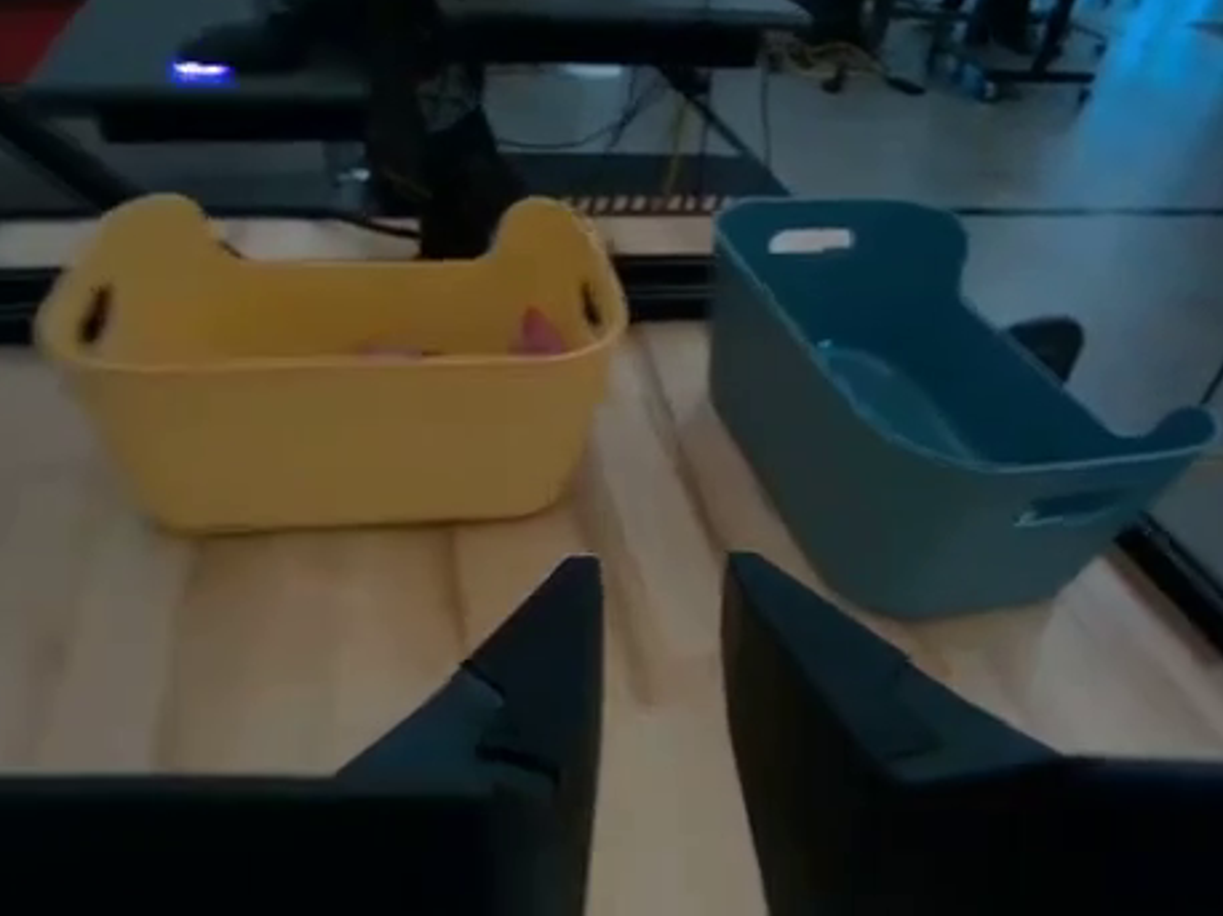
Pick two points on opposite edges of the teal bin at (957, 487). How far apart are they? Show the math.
Actual size ≈ 25.3 cm
Opposite edges: (715, 266), (1093, 555)
Size in pixels = sqrt((1093 - 715)^2 + (555 - 266)^2) = 476 px
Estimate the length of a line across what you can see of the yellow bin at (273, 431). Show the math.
Actual size ≈ 24.8 cm
Opposite edges: (54, 363), (607, 363)
Size in pixels = 607 - 54 = 553 px
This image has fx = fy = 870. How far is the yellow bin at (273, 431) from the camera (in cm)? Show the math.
Distance = focal length * actual size / size in pixels = 870 * 24.8 / 553 = 39.0 cm
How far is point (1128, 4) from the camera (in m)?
4.805
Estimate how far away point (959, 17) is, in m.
4.457
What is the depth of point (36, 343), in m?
0.581
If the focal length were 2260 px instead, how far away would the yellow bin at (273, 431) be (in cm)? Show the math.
Distance = focal length * actual size / size in pixels = 2260 * 24.8 / 553 = 101.4 cm
